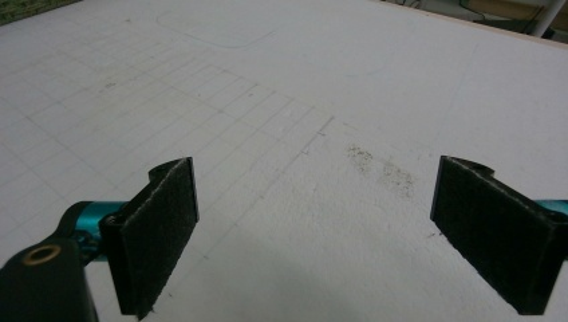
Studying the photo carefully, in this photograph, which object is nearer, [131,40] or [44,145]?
[44,145]

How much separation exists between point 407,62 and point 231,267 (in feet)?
0.860

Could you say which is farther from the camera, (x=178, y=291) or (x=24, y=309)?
(x=178, y=291)

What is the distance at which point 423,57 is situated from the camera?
303mm

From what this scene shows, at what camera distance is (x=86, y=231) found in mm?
71

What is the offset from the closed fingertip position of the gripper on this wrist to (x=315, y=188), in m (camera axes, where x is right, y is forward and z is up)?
(0.011, 0.072, -0.011)

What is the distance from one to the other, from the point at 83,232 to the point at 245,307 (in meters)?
0.089

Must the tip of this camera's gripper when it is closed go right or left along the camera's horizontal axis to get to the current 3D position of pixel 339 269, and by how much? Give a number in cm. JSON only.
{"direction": "right", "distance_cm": 2.0}

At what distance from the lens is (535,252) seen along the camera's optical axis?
0.203ft

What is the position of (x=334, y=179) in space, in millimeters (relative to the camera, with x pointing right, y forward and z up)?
(33, 190, -12)

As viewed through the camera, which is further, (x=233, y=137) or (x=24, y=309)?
(x=233, y=137)

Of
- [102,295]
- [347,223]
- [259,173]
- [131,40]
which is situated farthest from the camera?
[131,40]

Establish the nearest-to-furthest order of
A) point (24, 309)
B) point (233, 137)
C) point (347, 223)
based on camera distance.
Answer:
point (24, 309)
point (347, 223)
point (233, 137)

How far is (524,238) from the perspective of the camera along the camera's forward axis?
0.211 feet

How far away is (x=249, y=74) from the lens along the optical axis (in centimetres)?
27.4

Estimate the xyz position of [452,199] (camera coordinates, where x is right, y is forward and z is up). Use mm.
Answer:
(51, 88, -12)

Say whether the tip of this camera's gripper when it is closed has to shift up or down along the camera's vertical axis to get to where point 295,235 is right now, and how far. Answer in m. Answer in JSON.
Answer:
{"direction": "down", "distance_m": 0.035}

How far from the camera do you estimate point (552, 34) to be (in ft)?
5.884

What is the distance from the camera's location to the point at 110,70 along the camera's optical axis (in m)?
0.275

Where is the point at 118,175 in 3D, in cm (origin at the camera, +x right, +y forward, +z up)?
(-10.7, 18.9, -0.9)

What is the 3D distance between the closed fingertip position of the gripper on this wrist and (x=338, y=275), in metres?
0.065

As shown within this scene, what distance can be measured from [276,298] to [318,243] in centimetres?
3.6

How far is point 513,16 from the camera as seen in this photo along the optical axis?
1853mm

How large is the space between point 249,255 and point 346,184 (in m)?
0.075

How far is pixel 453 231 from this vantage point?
0.088 m

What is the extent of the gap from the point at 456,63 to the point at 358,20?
0.131 metres

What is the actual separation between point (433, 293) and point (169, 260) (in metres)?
0.128
